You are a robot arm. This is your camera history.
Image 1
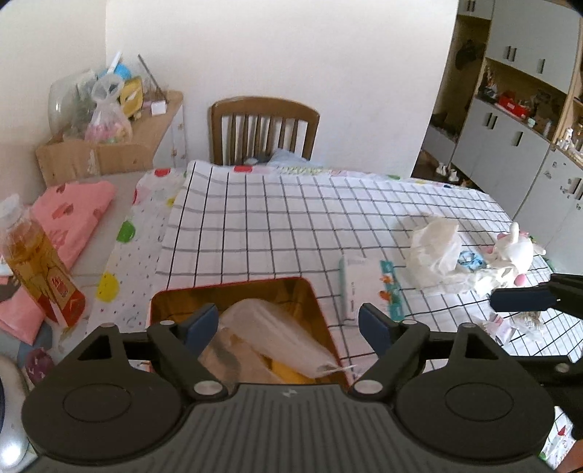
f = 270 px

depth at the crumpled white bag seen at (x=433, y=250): 0.415 meters.
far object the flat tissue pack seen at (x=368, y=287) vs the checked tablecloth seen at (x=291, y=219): The checked tablecloth.
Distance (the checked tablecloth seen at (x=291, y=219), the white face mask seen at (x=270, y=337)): 0.275 meters.
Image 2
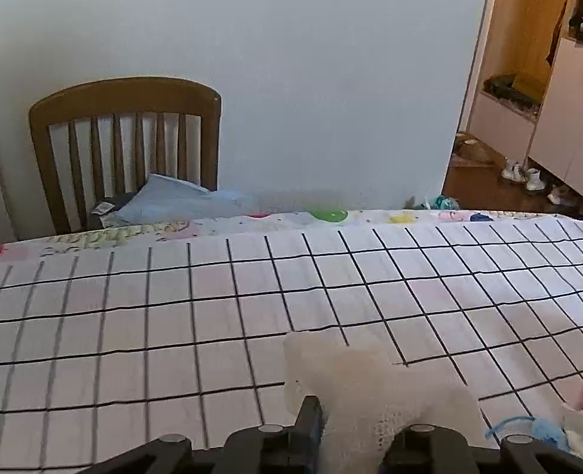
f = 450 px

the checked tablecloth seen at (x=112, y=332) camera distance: 0.327 meters.
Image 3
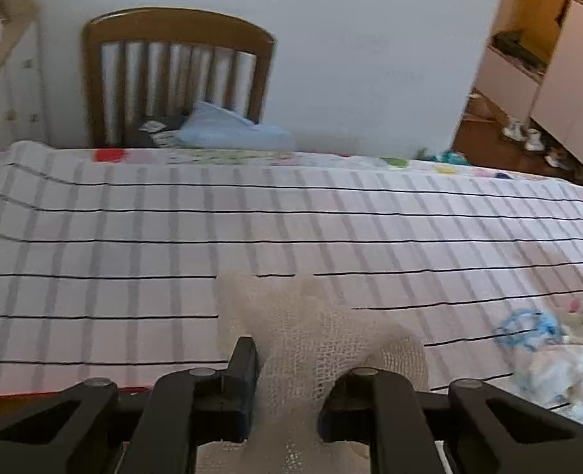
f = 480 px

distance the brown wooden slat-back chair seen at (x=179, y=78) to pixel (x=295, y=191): 0.693 meters.
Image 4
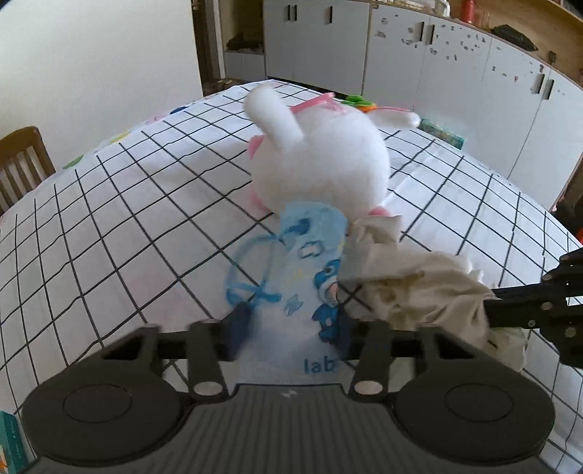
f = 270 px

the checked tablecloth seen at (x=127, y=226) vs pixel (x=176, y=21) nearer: The checked tablecloth seen at (x=127, y=226).
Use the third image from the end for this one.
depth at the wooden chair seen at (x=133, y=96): 0.881 meters.
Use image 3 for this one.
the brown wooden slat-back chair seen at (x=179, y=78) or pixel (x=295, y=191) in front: Pixel (x=295, y=191).
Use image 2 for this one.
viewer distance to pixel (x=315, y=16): 0.983 meters.
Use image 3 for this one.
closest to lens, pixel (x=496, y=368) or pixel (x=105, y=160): Pixel (x=496, y=368).
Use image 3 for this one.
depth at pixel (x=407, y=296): 0.466 meters.
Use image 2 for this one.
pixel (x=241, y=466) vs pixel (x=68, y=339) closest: Pixel (x=241, y=466).
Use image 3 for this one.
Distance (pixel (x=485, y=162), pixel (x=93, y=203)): 2.282 meters.
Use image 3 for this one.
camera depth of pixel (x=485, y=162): 2.367 meters.
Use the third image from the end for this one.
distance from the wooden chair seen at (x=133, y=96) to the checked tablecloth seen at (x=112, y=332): 0.697 meters.
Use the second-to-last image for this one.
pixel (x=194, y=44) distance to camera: 1.017 meters.
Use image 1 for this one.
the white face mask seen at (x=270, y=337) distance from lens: 0.250 meters.
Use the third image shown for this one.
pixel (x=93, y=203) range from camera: 0.483 meters.
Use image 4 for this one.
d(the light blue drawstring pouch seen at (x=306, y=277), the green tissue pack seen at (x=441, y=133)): 1.846 meters.
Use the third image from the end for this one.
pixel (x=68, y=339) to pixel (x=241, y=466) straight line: 0.294 meters.
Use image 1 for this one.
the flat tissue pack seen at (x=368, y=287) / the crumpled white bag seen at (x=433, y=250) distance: 0.151 meters.
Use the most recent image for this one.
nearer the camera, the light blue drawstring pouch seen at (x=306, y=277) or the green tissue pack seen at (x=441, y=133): The light blue drawstring pouch.
